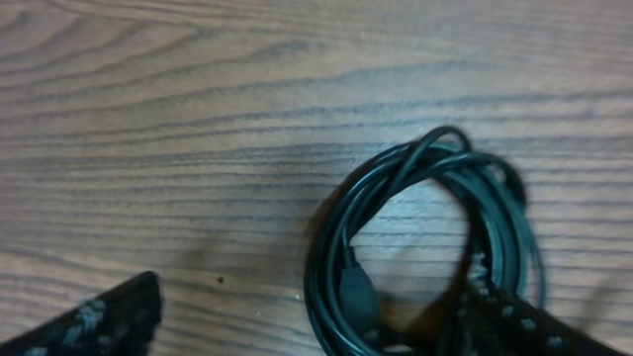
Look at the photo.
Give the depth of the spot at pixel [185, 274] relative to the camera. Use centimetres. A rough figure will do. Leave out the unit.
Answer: 15
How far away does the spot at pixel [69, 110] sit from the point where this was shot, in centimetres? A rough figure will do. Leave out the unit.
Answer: 16
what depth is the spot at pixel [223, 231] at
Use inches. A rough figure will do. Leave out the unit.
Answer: 6
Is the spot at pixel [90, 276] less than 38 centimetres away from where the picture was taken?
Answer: yes
